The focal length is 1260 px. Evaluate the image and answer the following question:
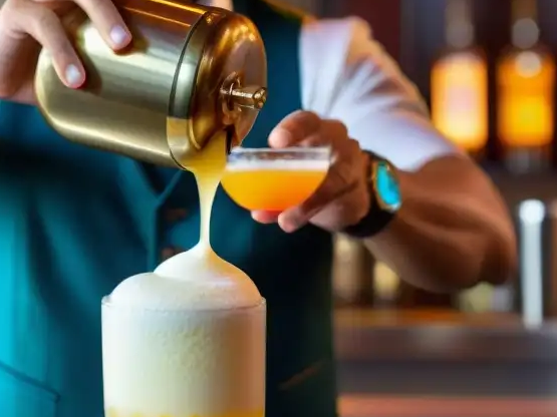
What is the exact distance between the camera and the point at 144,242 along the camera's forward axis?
1459 mm

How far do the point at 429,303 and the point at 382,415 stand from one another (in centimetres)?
94

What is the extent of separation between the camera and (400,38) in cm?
338

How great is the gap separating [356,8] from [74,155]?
6.56 feet

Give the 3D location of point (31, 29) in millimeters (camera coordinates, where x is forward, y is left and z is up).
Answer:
(969, 191, 138)

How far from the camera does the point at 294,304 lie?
4.99 feet

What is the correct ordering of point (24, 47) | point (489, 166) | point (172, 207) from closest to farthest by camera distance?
1. point (24, 47)
2. point (172, 207)
3. point (489, 166)

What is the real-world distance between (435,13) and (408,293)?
0.82m

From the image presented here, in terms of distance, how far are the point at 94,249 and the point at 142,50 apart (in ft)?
1.81

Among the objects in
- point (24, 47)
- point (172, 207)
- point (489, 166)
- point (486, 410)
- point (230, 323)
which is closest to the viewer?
point (230, 323)

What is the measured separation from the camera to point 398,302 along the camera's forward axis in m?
3.22

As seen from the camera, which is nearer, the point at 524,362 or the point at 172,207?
the point at 172,207

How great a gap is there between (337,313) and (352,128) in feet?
4.23

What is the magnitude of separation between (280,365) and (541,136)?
206 centimetres

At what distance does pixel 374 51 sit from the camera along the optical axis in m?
1.65

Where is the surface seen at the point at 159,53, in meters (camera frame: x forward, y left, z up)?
(0.93, 0.09, 0.11)

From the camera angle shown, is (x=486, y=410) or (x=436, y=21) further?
(x=436, y=21)

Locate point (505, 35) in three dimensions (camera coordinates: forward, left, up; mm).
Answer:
(3583, -632, 483)

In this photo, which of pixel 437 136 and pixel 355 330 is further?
pixel 355 330

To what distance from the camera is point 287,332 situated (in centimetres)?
151

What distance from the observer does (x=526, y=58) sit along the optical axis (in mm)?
3446

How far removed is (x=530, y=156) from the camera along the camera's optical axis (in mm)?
3417

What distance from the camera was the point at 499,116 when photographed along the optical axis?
349cm
